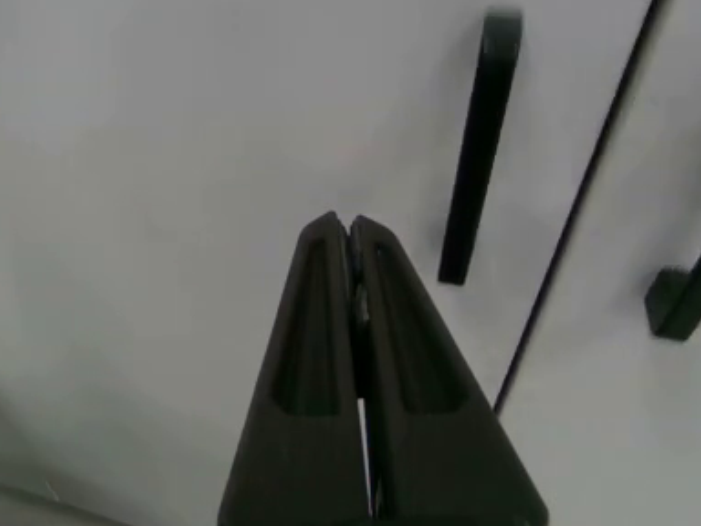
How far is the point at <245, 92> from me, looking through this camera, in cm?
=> 20.8 centimetres
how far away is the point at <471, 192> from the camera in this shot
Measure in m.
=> 0.198 metres
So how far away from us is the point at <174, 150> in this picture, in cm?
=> 23.5 centimetres
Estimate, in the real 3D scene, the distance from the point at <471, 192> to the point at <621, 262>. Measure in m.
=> 0.067 metres
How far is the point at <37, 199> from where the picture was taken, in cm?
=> 27.7 centimetres
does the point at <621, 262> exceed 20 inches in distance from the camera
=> no
